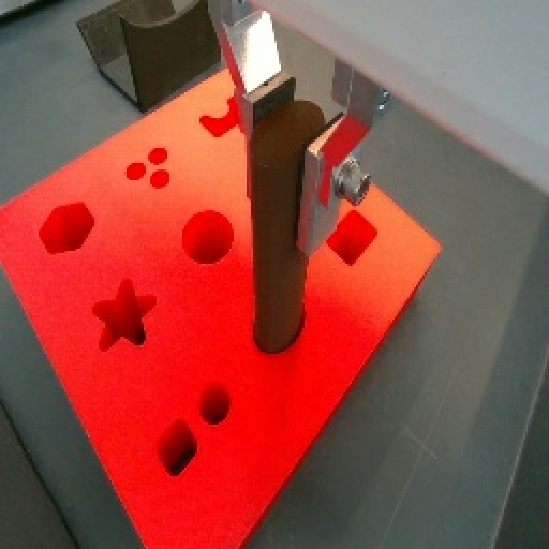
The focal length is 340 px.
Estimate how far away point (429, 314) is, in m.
0.270
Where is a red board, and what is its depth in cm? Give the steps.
Pixel: (129, 264)
Edge pixels: (30, 190), (328, 418)
Size in pixels = sqrt((328 - 30)^2 + (418 - 190)^2) = 375 px
True size ≈ 23.2 cm
Depth = focal length * true size / size in pixels = 340 * 23.2 / 375 = 21.0 cm
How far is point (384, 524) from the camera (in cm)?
20.4
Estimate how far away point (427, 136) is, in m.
0.370
